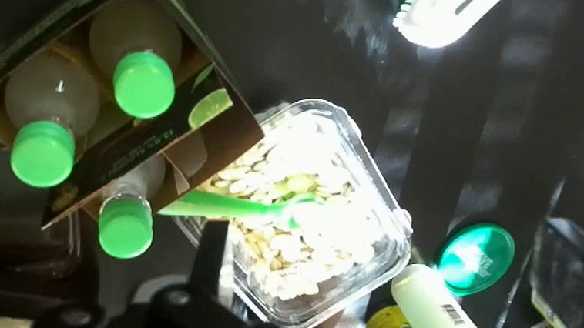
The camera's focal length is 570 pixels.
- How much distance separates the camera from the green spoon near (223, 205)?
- roughly 40.7 centimeters
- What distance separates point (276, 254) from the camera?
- roughly 45.9 centimeters
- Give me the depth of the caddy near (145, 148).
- roughly 26.6 centimeters
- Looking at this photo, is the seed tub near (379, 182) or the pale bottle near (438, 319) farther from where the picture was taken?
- the pale bottle
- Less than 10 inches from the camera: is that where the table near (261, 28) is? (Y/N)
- N
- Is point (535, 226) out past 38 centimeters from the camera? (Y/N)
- Y
